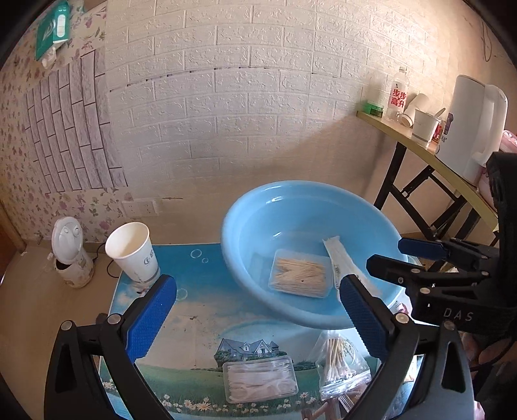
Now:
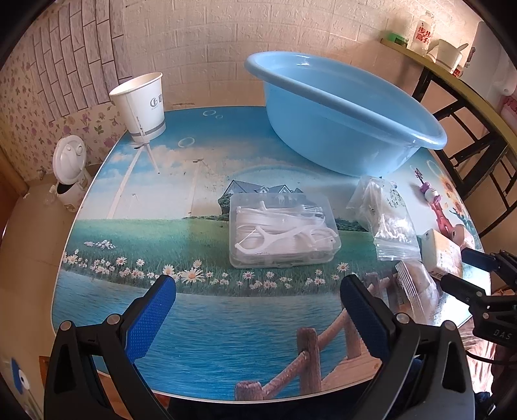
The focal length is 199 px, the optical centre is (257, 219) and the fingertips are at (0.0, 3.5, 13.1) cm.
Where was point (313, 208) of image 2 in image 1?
[283, 358]
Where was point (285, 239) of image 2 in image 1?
[261, 390]
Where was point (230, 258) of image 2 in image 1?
[227, 399]
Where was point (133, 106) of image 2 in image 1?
[130, 266]
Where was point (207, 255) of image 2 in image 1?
[212, 393]
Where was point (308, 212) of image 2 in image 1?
[277, 367]
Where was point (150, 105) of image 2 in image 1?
[144, 263]
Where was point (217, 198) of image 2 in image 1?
[213, 354]
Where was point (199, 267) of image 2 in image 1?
[207, 401]
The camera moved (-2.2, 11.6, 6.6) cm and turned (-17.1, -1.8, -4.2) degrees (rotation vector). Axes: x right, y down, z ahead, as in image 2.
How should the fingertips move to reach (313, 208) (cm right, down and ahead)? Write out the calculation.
In image 1: (283, 358)
Lens distortion: too large to triangulate
Depth ≈ 16.2 cm
Right of the camera = (x - centre x) * depth / focal length = (313 - 257) * 16.2 / 199 = 4.6 cm
Down from the camera = (y - centre y) * depth / focal length = (208 - 219) * 16.2 / 199 = -0.9 cm
From the fingertips = (right, down, depth) - fingertips = (4.6, -0.9, 16.2) - (0.0, 3.5, 13.1) = (4.6, -4.4, 3.1) cm
Is that point where the fingertips would close? no
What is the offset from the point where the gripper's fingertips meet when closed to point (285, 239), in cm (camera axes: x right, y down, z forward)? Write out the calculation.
In image 1: (261, 390)
Lens distortion: too large to triangulate
Depth ≈ 13.4 cm
Right of the camera = (x - centre x) * depth / focal length = (285 - 257) * 13.4 / 199 = 1.9 cm
Down from the camera = (y - centre y) * depth / focal length = (239 - 219) * 13.4 / 199 = 1.3 cm
From the fingertips = (right, down, depth) - fingertips = (1.9, 1.3, 13.4) - (0.0, 3.5, 13.1) = (1.9, -2.2, 0.3) cm
Is that point where the fingertips would close? no
